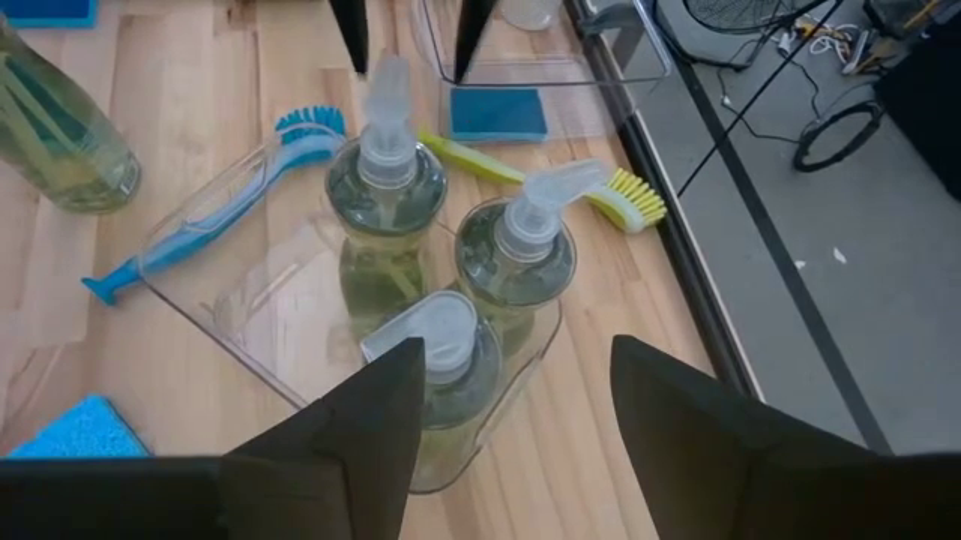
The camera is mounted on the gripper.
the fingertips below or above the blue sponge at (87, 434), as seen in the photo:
above
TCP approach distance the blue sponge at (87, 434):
0.180 metres
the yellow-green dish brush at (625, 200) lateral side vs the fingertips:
right
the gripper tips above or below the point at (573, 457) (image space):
above
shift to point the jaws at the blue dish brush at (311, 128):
left by 0.168 metres, up by 0.023 metres
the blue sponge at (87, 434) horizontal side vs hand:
left
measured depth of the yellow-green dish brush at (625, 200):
0.489 metres
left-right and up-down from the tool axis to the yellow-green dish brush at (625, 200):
right by 0.139 metres, down by 0.047 metres
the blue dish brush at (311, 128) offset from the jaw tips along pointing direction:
0.383 metres
